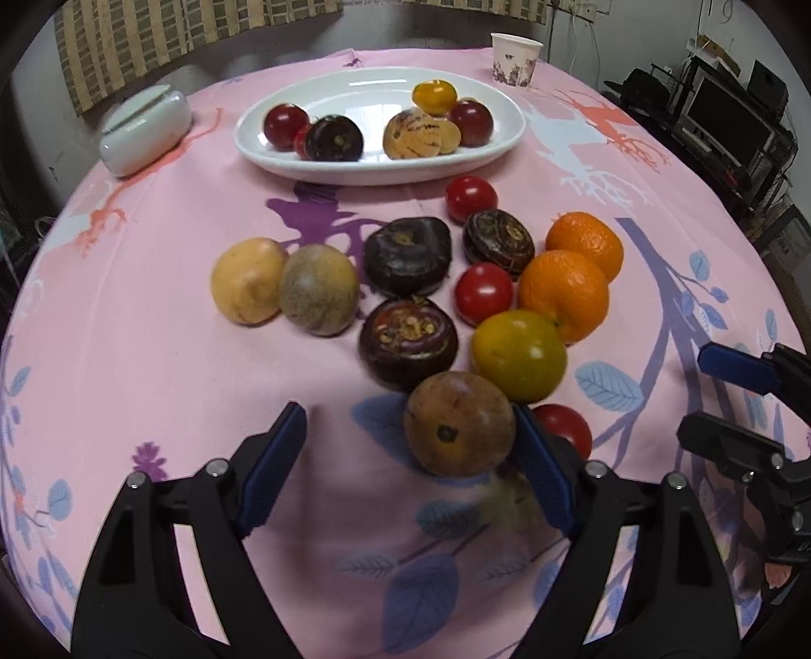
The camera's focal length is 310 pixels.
What's the actual width across the brown round fruit near column 459, row 424, in cm?
=> ~3.8 cm
From this vantage point, how far off is the yellow-green fruit near column 520, row 355, in cm?
=> ~10.8 cm
